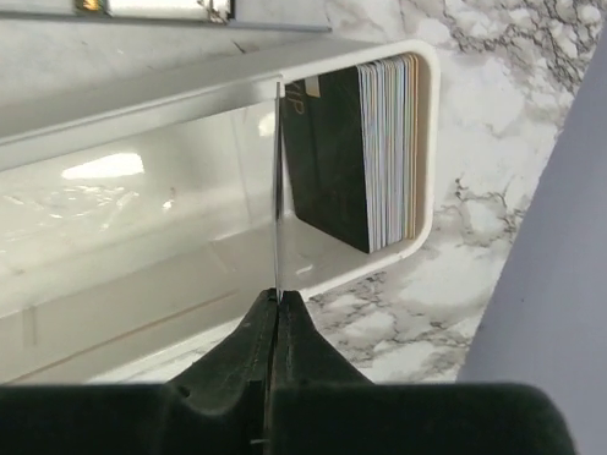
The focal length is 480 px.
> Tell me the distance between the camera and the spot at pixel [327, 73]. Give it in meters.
0.187
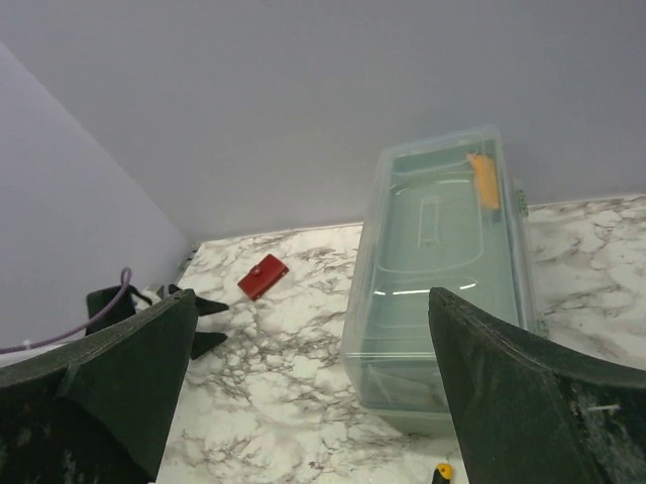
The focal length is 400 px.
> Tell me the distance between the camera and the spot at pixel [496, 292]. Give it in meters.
0.411
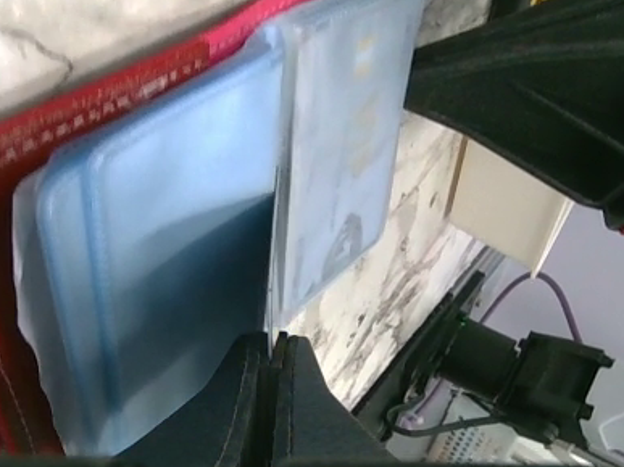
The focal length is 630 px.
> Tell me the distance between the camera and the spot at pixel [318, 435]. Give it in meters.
0.085
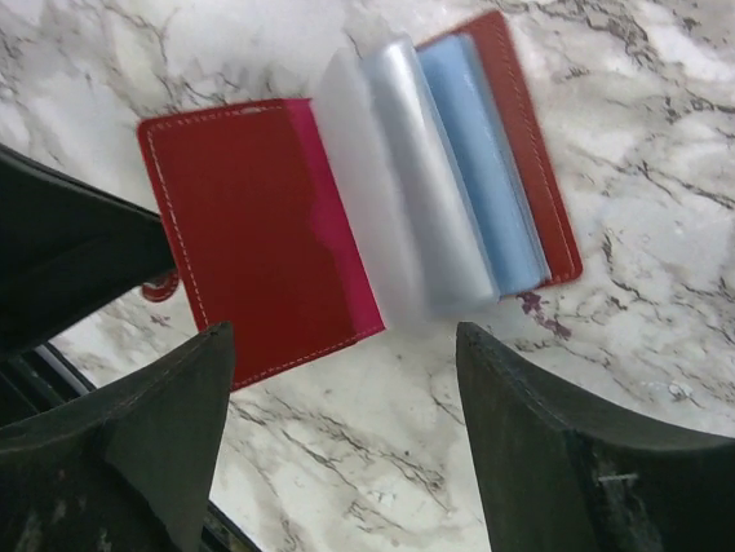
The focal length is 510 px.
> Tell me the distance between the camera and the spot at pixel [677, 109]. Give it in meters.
0.169
